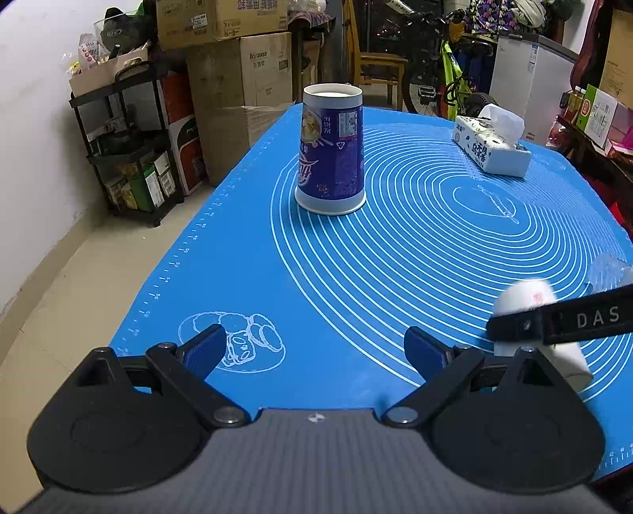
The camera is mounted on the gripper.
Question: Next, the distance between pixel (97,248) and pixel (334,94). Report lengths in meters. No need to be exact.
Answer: 1.11 m

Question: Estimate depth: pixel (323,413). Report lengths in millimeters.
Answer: 60 mm

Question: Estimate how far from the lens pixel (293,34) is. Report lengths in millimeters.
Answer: 999 mm

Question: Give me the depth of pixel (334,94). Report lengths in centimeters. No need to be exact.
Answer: 24 cm

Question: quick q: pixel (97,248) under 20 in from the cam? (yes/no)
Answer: No

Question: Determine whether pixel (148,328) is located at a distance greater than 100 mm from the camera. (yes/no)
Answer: Yes

